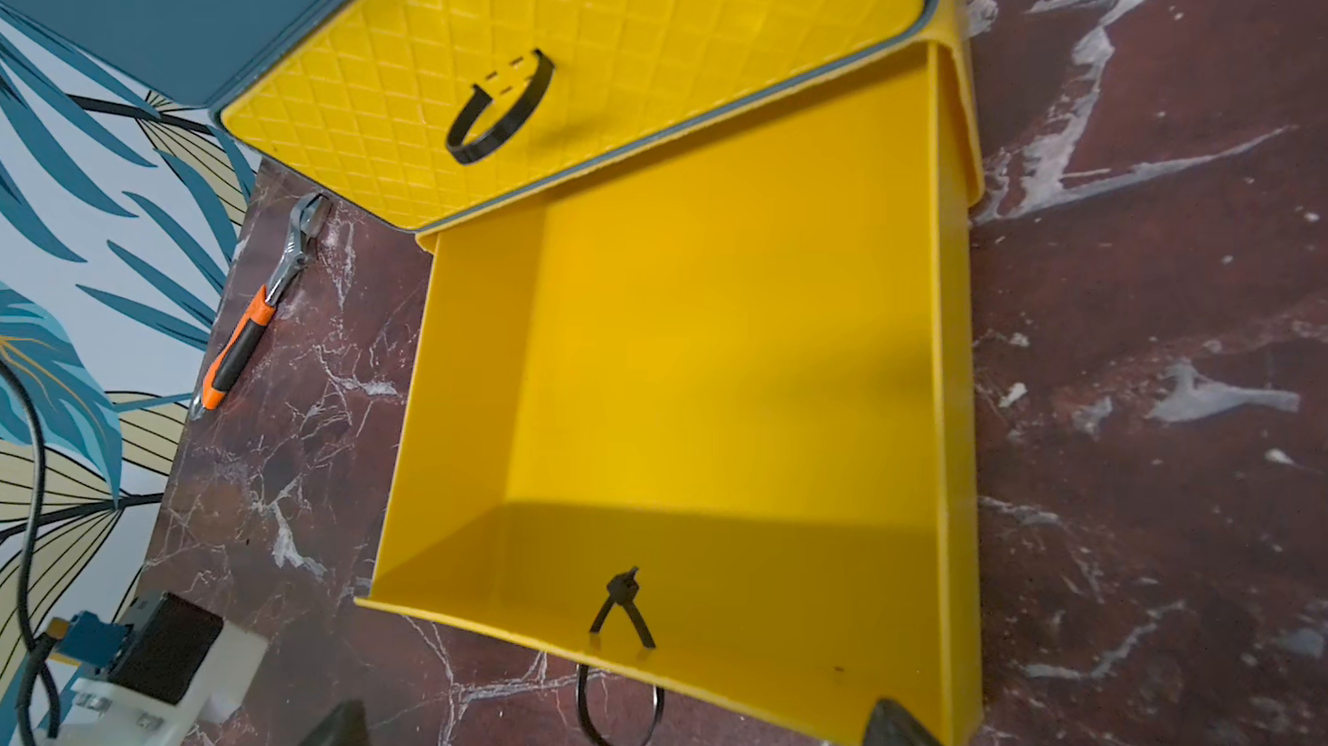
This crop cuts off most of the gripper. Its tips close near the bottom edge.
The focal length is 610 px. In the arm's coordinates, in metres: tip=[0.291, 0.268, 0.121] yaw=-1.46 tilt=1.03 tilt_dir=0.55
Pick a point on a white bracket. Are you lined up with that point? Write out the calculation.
White bracket: at (136, 721)
Going straight down, the gripper lands at: (837, 708)
Offset right in the picture ≈ -0.208 m
Offset up in the picture ≈ -0.006 m
Picture right, in the arm's axes = (cos(yaw), sin(yaw)) = (cos(-1.46), sin(-1.46)) = (0.111, -0.994)
Picture up, in the arm's axes = (-sin(yaw), cos(yaw)) = (0.994, 0.111)
Move = offset right × picture right + offset up × picture up = -0.208 × (0.111, -0.994) + (-0.006) × (0.994, 0.111) = (-0.029, 0.206) m
New position = tip + move = (0.291, 0.268) + (-0.029, 0.206) = (0.262, 0.474) m
Length of the move = √((-0.029)² + 0.206²) = 0.208 m
Lined up (within 0.02 m)? 0.208 ≥ 0.02, so no
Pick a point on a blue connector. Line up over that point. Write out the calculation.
Blue connector: at (89, 633)
Going straight down, the gripper lands at: (837, 708)
Offset right in the picture ≈ -0.224 m
Offset up in the picture ≈ 0.020 m
Picture right, in the arm's axes = (cos(yaw), sin(yaw)) = (cos(-1.46), sin(-1.46)) = (0.111, -0.994)
Picture up, in the arm's axes = (-sin(yaw), cos(yaw)) = (0.994, 0.111)
Move = offset right × picture right + offset up × picture up = -0.224 × (0.111, -0.994) + 0.020 × (0.994, 0.111) = (-0.005, 0.225) m
New position = tip + move = (0.291, 0.268) + (-0.005, 0.225) = (0.286, 0.493) m
Length of the move = √((-0.005)² + 0.225²) = 0.225 m
Lined up before the move (within 0.02 m)? 0.225 ≥ 0.02, so no
